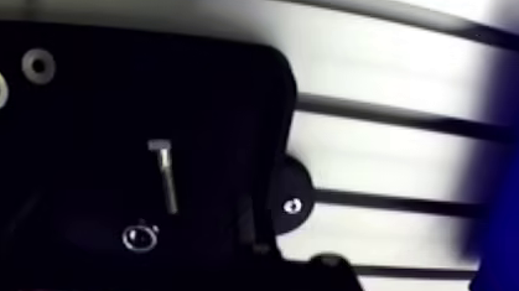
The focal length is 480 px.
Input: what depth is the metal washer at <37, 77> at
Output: about 20.5 cm
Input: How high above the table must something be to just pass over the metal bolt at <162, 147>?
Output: about 2.2 cm
